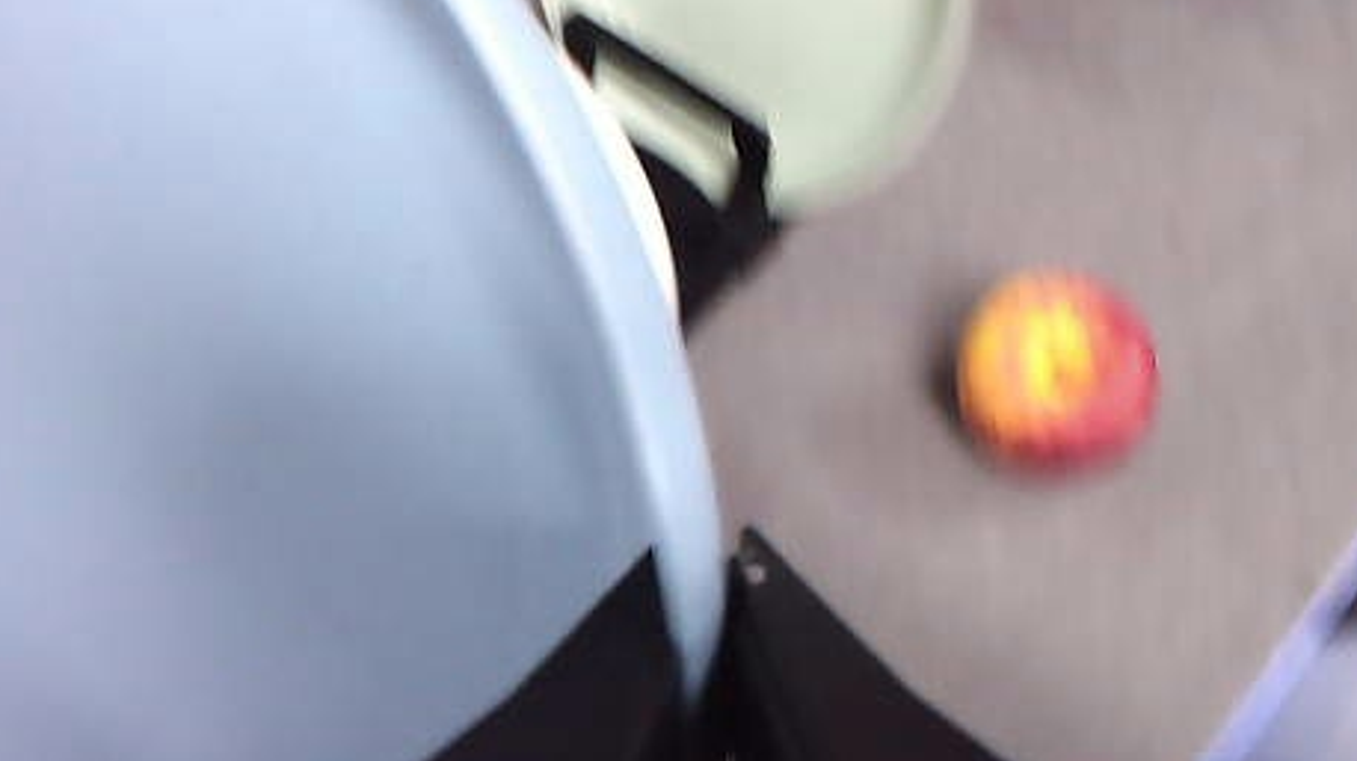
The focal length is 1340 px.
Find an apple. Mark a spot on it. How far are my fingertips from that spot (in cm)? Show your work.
Where the fingertips would meet: pixel (708, 575), depth ≈ 13.3 cm
Apple: pixel (1059, 368), depth ≈ 47.8 cm
Forward = object depth − fingertip depth = 47.8 − 13.3 = 34.5 cm
Right of the fingertips ≈ 12.4 cm
Down from the fingertips ≈ -0.4 cm
Total distance = √(forward² + right² + down²) = √(34.5² + 12.4² + (-0.4)²) = 36.7 cm
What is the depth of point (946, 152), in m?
0.586
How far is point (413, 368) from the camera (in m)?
0.148
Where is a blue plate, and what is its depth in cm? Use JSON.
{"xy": [158, 273], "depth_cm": 16.9}
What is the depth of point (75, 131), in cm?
17.1
